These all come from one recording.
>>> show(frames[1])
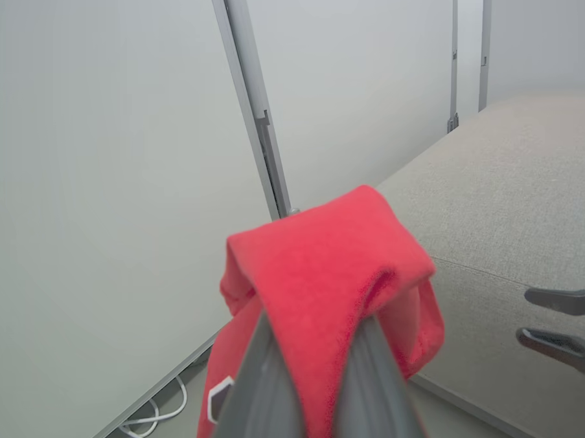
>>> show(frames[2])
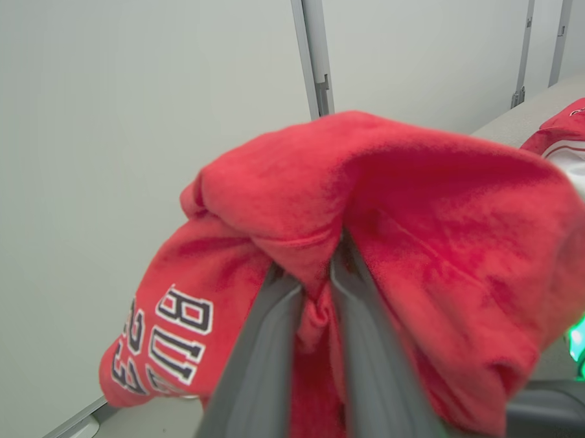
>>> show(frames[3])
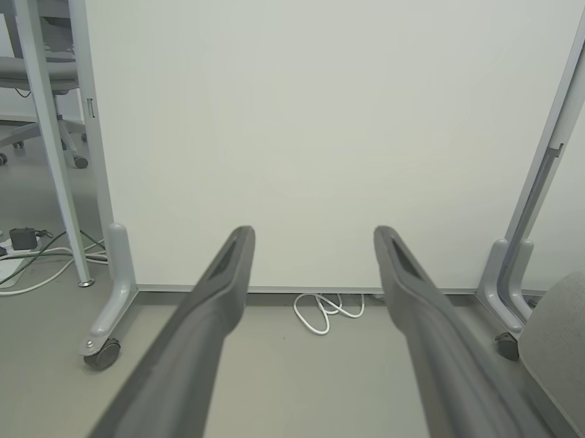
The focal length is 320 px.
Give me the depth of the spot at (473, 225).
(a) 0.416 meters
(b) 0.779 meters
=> (b) 0.779 meters
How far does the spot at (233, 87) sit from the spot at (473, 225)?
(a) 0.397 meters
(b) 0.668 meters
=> (b) 0.668 meters
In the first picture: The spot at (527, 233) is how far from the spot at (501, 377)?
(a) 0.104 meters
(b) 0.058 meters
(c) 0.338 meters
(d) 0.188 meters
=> (d) 0.188 meters
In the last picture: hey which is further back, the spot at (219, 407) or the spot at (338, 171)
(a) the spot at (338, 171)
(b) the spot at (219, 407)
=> (a) the spot at (338, 171)
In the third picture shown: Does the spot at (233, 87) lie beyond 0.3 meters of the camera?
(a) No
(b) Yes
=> (b) Yes
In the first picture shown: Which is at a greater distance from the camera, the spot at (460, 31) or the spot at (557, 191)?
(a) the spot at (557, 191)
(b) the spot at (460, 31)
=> (b) the spot at (460, 31)
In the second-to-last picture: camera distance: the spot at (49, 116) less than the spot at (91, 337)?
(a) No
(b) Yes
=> (b) Yes
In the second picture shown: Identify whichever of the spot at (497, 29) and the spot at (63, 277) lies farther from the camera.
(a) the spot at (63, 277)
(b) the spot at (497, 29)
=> (b) the spot at (497, 29)
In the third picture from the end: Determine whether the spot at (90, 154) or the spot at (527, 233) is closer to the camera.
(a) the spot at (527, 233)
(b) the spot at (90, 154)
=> (a) the spot at (527, 233)
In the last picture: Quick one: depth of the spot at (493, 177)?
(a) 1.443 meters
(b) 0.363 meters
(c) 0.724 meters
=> (c) 0.724 meters
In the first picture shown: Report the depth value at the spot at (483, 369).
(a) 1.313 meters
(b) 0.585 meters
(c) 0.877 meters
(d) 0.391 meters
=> (d) 0.391 meters
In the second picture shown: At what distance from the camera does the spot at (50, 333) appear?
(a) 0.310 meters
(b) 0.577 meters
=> (b) 0.577 meters
